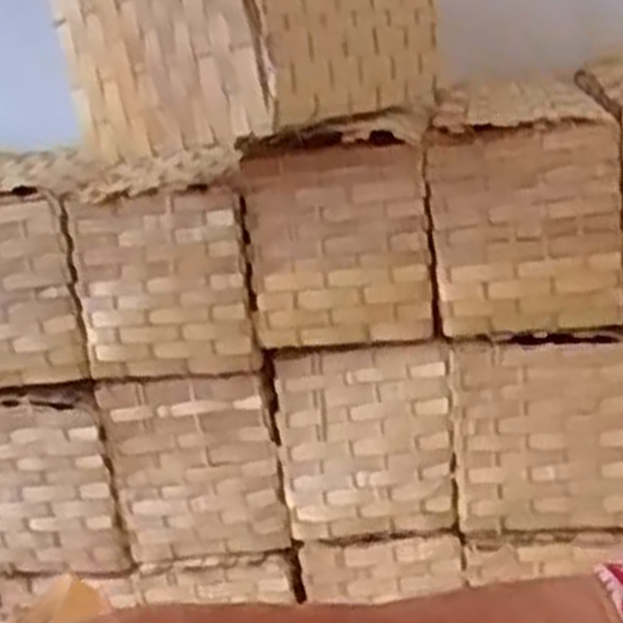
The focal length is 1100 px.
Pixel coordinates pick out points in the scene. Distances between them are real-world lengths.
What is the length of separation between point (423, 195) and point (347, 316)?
14.4 centimetres

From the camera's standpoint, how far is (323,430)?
1.166m

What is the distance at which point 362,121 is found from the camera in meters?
1.099

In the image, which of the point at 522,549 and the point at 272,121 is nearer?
the point at 272,121

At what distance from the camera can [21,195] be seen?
3.738ft

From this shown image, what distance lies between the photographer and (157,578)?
1222 mm

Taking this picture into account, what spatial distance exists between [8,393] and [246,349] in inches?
10.65

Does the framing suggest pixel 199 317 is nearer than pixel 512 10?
Yes

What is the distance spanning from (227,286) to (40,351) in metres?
0.225

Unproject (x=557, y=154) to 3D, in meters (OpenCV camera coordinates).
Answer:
(0.231, -0.147, 1.039)

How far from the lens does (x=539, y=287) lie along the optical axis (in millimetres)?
1086

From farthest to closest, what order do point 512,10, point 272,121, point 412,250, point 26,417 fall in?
point 512,10 → point 26,417 → point 412,250 → point 272,121

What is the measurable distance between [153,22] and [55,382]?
0.416 meters

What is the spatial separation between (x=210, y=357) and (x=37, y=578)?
347mm

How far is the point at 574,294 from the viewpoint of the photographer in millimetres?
1084

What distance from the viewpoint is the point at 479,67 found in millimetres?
1435

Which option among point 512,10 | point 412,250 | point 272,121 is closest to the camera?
point 272,121

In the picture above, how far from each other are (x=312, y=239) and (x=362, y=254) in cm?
5.3

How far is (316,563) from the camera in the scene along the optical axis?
1.203 metres

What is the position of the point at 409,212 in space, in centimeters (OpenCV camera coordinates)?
(9.6, -9.6, 107.7)

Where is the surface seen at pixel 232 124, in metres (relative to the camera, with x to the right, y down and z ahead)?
(-0.068, -0.161, 0.962)

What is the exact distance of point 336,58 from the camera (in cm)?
105.9

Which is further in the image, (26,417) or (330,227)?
(26,417)
